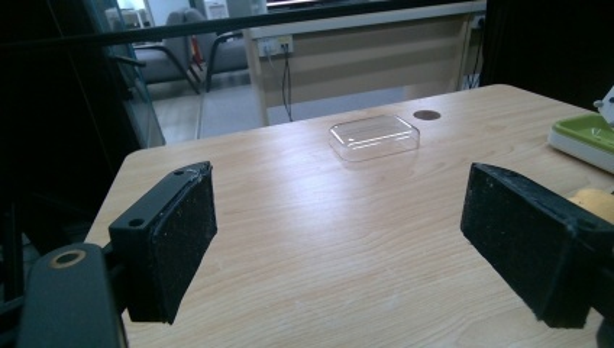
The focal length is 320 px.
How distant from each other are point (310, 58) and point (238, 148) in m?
0.85

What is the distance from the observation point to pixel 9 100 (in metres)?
1.03

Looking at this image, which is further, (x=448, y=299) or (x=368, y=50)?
(x=368, y=50)

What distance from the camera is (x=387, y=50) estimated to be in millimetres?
1344

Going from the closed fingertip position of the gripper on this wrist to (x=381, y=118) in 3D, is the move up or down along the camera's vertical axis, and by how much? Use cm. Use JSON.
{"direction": "up", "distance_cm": 10.6}

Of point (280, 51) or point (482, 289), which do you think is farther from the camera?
point (280, 51)

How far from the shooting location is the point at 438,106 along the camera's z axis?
2.077 feet

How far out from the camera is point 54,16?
93.4 centimetres

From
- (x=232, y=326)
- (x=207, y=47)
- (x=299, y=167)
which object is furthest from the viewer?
(x=207, y=47)

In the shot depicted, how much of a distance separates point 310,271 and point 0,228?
3.566 ft

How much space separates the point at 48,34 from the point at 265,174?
0.98 m

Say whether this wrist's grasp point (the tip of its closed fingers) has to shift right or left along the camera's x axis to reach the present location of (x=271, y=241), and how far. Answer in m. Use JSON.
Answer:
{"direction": "left", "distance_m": 0.049}

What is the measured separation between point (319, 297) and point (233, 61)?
306.7 cm

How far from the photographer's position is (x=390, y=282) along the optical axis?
28.7 cm

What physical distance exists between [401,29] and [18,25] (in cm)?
132.9

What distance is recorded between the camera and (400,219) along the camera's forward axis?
357 millimetres

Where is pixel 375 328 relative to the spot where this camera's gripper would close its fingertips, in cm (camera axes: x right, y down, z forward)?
(4.5, 12.1, 13.8)

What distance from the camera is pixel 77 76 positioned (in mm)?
1038

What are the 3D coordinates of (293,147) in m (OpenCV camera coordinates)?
(-0.024, -0.046, 0.539)

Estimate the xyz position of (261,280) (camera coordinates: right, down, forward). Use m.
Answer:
(-0.044, 0.102, 0.302)

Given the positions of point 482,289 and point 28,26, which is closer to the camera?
point 482,289

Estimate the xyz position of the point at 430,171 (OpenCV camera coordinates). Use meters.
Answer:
(0.172, -0.003, 0.437)

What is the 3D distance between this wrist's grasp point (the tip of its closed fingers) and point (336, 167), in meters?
0.36

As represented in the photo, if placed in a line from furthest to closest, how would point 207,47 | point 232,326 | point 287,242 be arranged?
point 207,47 > point 287,242 > point 232,326

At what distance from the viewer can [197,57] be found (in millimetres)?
2949

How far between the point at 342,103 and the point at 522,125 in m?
0.96

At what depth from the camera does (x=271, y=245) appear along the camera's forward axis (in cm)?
34.2
